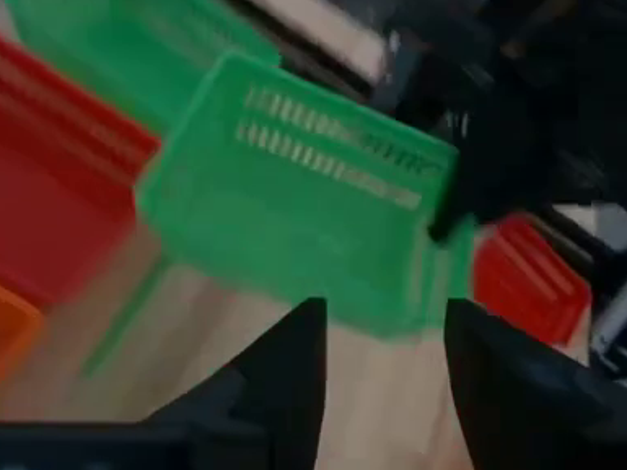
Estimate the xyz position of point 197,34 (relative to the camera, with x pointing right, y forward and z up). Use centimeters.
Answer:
(-8.8, 40.8, 15.3)

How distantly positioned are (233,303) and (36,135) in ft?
0.76

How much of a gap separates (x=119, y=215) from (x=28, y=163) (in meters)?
0.07

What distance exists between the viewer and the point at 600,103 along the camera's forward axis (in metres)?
0.21

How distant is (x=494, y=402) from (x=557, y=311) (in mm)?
658

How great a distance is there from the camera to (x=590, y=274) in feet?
2.48

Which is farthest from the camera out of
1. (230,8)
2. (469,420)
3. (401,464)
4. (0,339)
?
(230,8)

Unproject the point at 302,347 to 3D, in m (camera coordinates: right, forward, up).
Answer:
(-0.002, 0.082, -0.017)

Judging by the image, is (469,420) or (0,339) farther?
(0,339)

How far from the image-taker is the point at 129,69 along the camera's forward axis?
0.41 metres

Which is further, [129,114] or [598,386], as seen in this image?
[129,114]

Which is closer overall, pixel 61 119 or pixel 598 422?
pixel 598 422

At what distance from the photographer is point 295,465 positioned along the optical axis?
7.2 cm

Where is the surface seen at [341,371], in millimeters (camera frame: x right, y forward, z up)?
(28, 524, -136)

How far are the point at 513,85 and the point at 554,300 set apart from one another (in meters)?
0.53

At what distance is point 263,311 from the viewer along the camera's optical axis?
1.710ft

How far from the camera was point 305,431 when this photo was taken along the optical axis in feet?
0.26

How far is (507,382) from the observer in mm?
76

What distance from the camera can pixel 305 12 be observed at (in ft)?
2.51

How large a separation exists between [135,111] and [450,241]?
0.682 feet

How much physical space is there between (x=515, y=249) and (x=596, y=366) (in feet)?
0.64

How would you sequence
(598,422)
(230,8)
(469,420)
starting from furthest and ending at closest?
(230,8) > (469,420) > (598,422)

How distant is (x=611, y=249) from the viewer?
2.531ft
